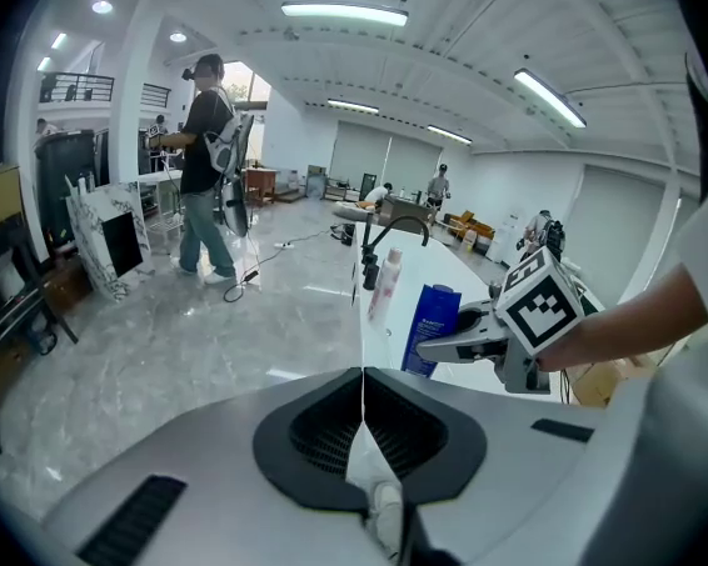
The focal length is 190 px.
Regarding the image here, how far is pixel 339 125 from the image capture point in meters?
3.81

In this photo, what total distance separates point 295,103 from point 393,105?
8.145 feet

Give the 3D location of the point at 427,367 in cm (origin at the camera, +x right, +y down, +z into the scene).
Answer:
(10.4, 12.3, 24.8)

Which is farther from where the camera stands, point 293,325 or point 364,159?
point 364,159

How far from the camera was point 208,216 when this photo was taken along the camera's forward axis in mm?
1066

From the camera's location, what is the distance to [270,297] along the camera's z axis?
4.418 feet

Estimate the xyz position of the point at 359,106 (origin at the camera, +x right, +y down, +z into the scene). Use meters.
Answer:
(0.098, -3.884, 3.184)

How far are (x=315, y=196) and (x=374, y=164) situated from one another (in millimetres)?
1974

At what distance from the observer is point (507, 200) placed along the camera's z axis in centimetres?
332.0

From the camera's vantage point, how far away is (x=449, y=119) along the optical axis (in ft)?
9.63

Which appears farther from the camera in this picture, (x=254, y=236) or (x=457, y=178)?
(x=457, y=178)

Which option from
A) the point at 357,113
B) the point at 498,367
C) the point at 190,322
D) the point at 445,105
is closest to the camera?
the point at 498,367

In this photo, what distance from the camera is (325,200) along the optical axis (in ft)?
17.51

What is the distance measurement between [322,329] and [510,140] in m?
5.41

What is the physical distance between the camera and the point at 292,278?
1.62 m

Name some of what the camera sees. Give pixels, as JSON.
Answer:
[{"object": "person", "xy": [208, 170]}]

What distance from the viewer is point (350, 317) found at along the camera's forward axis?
4.457ft

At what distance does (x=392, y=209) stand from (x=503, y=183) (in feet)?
11.49
